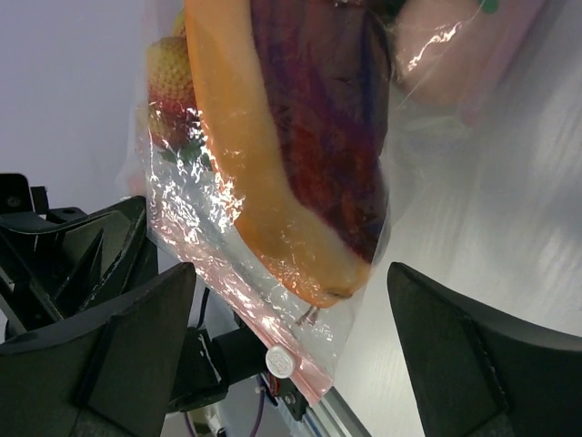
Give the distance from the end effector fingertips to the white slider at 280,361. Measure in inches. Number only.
2.0
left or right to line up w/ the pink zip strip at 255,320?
left
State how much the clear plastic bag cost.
Can't tell from the photo
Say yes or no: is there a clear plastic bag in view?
Yes
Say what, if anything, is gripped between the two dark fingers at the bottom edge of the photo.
Nothing; the fingers are apart
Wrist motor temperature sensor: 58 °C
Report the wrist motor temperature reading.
The wrist motor temperature reads 58 °C.
